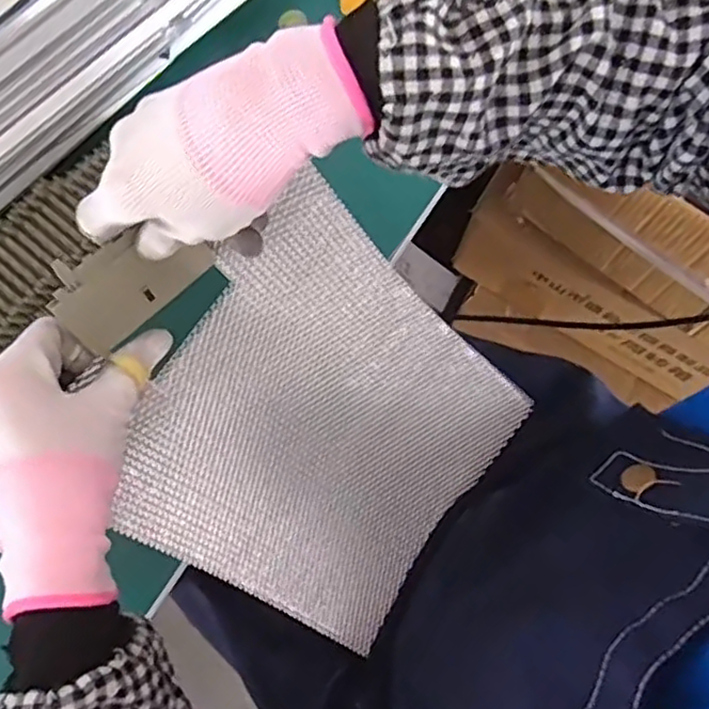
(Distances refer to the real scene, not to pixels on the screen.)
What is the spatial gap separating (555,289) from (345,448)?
0.461 meters

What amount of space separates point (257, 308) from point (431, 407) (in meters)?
0.189

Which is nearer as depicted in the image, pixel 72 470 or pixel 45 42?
pixel 72 470

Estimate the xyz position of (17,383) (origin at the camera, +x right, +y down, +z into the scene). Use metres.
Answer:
(-0.163, 0.014, 0.324)

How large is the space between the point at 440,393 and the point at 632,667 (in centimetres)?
32.3

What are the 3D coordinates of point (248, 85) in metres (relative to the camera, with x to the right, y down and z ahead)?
(-0.043, -0.108, 0.270)

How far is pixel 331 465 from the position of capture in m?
0.516

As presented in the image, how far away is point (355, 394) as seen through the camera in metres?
0.514

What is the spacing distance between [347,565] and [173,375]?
0.229 metres

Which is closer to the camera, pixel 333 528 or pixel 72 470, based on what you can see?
pixel 72 470

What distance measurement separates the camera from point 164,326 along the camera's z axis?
0.384 m

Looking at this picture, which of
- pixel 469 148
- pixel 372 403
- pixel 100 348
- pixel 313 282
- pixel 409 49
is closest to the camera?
pixel 409 49

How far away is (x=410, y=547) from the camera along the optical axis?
0.560 m

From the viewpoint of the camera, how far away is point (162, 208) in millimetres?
308

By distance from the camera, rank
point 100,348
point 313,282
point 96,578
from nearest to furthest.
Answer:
point 96,578, point 100,348, point 313,282

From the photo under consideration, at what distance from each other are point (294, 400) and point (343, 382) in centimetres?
4.4

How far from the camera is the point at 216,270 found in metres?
0.398

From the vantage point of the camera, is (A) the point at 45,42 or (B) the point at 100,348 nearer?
(B) the point at 100,348

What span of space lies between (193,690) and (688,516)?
106.4 cm

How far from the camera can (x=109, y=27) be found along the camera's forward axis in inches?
18.71

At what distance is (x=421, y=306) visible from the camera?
0.520 meters

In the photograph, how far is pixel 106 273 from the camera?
1.145 ft

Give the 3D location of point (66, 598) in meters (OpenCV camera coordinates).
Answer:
(-0.130, 0.110, 0.303)
